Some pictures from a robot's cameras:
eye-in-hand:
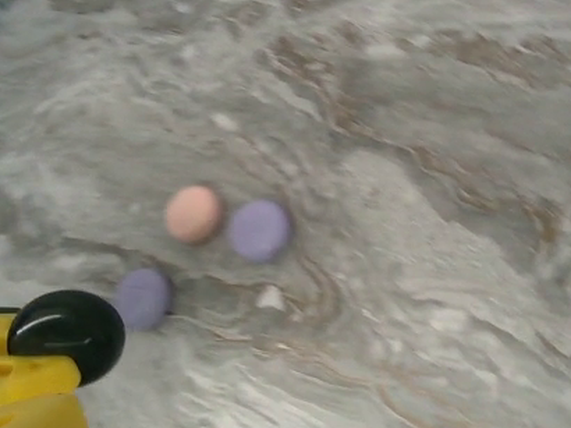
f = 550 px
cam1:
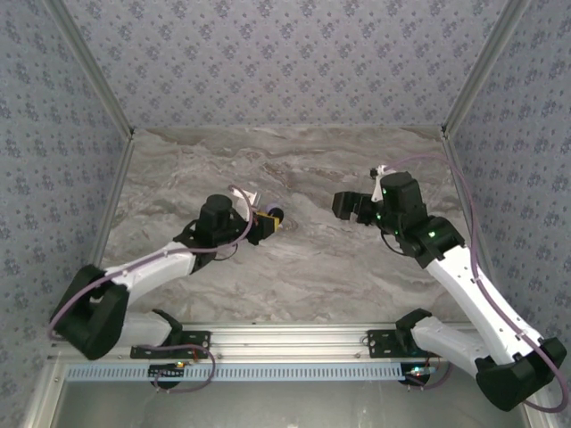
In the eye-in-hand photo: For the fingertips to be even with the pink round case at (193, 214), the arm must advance 0.327 meters.
